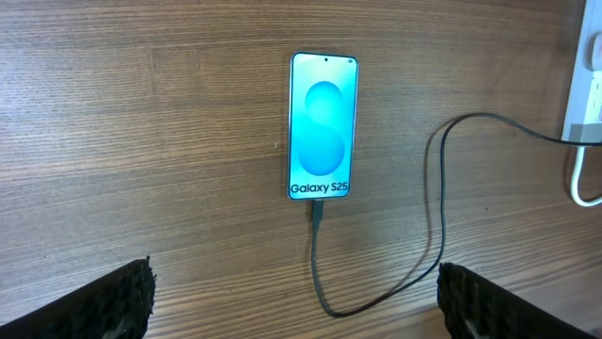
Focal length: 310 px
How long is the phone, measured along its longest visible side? about 144 mm
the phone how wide about 69 mm
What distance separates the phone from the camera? about 298 mm
